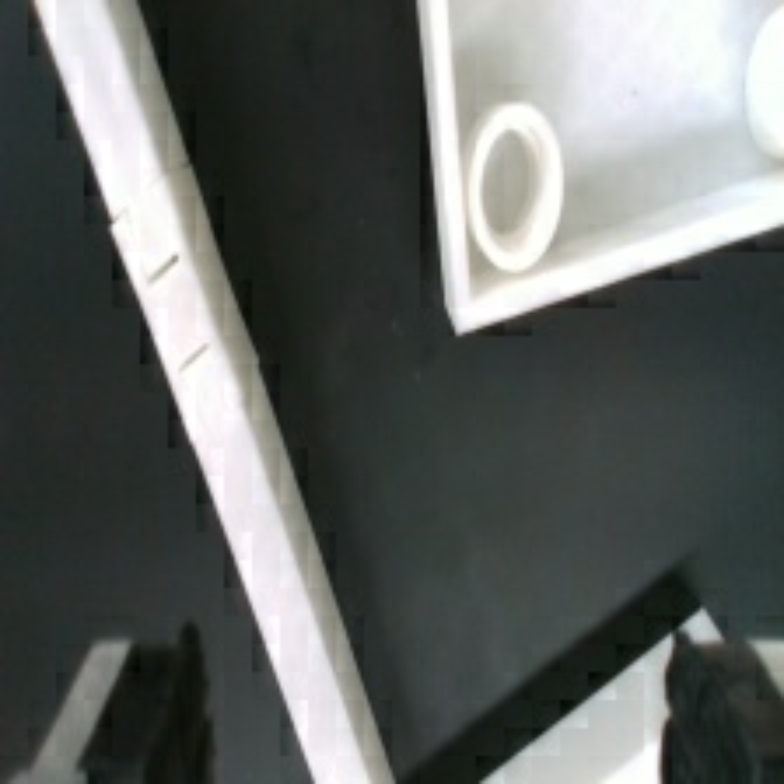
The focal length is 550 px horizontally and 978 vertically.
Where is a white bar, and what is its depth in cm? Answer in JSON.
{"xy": [211, 386], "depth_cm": 19.9}
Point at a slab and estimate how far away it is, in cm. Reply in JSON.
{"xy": [631, 141], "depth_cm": 21.6}
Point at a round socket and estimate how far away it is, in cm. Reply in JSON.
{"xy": [519, 183], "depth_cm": 21.5}
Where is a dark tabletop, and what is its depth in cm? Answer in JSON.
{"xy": [491, 526], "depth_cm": 24.4}
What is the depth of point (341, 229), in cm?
22.0
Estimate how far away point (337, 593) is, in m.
0.246
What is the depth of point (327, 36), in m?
0.210
